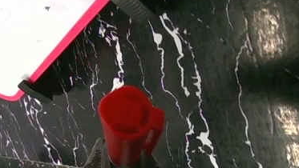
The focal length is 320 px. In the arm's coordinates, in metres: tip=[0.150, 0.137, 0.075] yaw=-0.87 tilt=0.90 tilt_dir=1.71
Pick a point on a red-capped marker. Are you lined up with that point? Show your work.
Red-capped marker: pixel (131, 124)
Going straight down, the gripper lands at: (204, 108)
Gap right in the image ≈ 0.041 m, after correcting for the viewing angle (in raw pixels, the point is left of the landing spot)
Gap up in the image ≈ 0.041 m, after correcting for the viewing angle (in raw pixels, the point is below the landing spot)
Image right, in the arm's axes = (cos(yaw), sin(yaw)) = (cos(-0.87), sin(-0.87)) = (0.645, -0.764)
Image up, in the arm's axes = (-sin(yaw), cos(yaw)) = (0.764, 0.645)
Move = gap right · image right + gap up · image up = 0.041 · (0.645, -0.764) + 0.041 · (0.764, 0.645) = (0.058, -0.005) m
Target = tip + move = (0.150, 0.137) + (0.058, -0.005) = (0.208, 0.132) m
Length of the move = √(0.058² + (-0.005)²) = 0.058 m
Lined up (within 0.02 m)? 0.058 ≥ 0.02, so no
